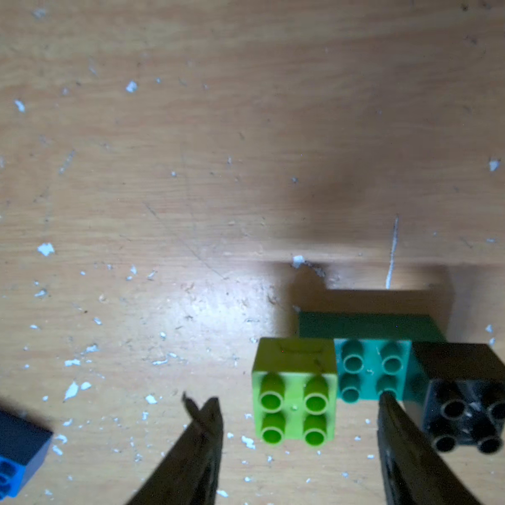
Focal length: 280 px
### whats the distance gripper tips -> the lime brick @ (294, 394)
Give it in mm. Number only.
5

